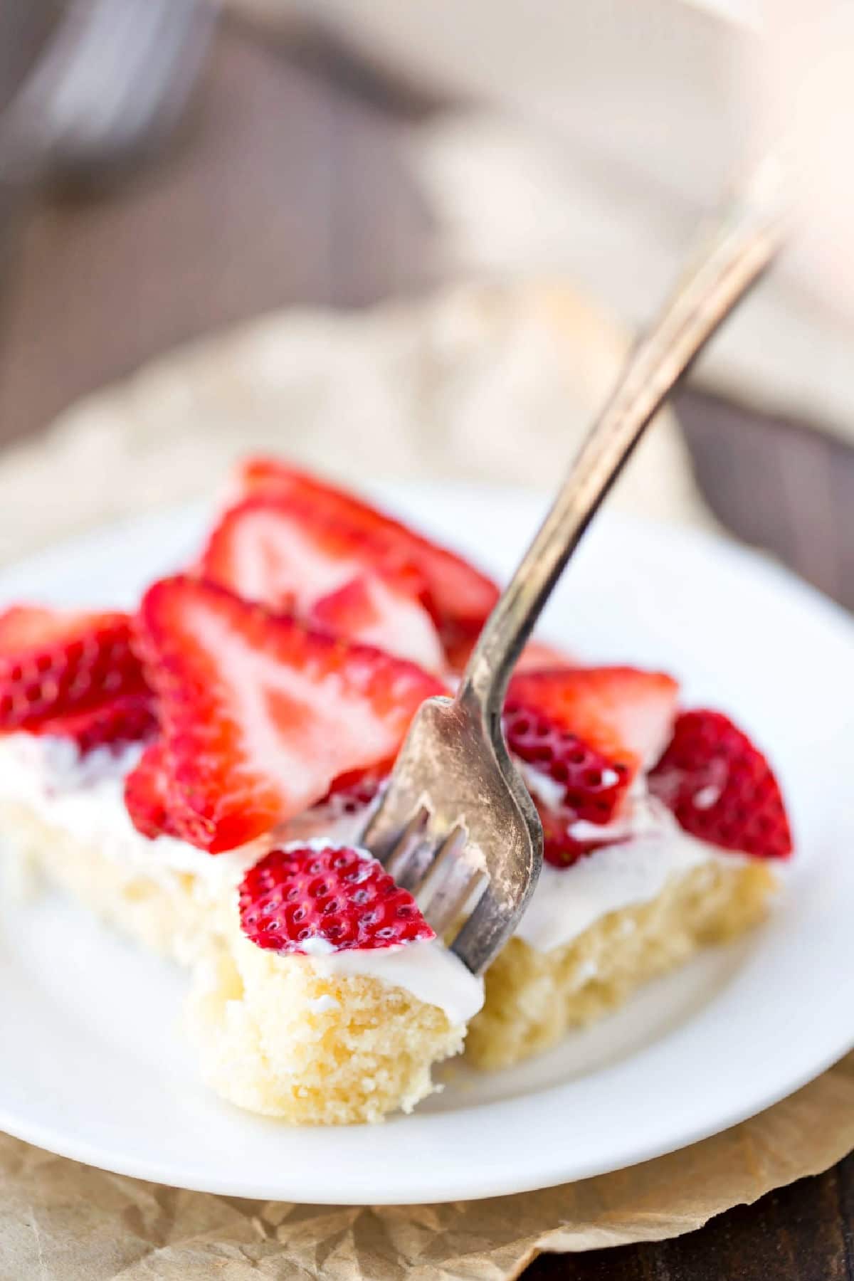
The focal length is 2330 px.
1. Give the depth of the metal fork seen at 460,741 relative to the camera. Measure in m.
0.358 m
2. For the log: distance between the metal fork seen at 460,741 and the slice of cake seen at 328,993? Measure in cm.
4.3 cm
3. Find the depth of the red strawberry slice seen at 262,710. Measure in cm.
38.1 cm
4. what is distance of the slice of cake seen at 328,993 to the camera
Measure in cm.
35.2 cm
